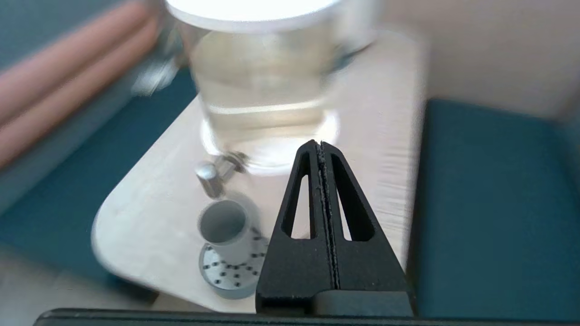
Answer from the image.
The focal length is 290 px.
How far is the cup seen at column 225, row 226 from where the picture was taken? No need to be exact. about 46 centimetres
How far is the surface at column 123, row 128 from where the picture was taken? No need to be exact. about 129 centimetres
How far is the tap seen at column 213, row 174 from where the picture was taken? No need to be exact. about 41 centimetres
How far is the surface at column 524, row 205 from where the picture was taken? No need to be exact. about 95 centimetres
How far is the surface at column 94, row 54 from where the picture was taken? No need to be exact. about 117 centimetres
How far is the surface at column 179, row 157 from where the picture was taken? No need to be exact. about 76 centimetres
